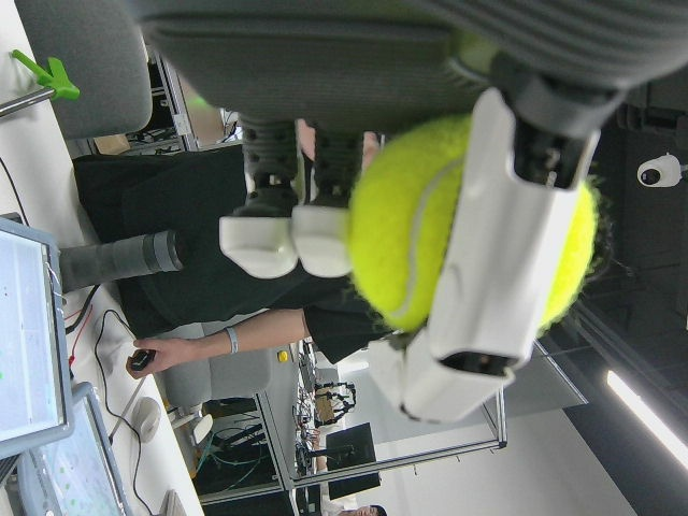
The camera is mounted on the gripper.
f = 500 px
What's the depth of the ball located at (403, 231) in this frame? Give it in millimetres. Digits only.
76

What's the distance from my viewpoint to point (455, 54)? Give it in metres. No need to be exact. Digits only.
0.06

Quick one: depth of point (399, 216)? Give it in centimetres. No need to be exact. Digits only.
8

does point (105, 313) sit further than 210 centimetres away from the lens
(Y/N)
N

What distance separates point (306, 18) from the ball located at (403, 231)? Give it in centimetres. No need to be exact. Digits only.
3

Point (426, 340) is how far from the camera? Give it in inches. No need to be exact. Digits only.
3

